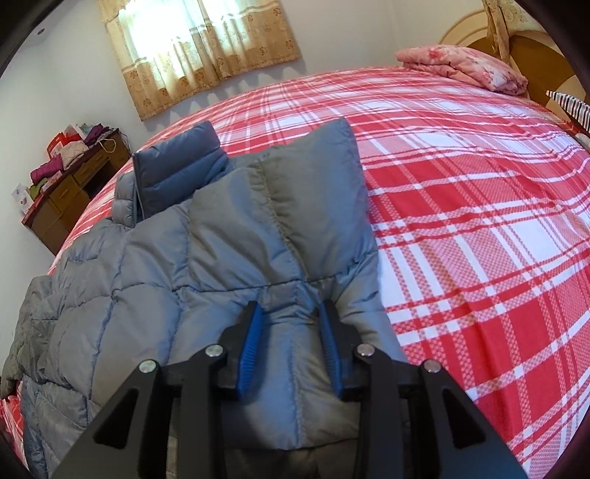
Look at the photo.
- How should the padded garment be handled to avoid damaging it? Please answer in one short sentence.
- Grip the fabric gently and lift it slowly so that it does not snag or tear.
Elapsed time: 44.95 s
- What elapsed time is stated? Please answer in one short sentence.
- The stated elapsed time is 44.95 s.
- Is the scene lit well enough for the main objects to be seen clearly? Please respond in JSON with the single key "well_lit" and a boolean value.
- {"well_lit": true}
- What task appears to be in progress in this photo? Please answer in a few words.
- Handling or folding a garment.
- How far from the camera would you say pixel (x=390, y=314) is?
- about 4.5 inches
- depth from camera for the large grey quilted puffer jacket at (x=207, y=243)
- about 5.3 inches
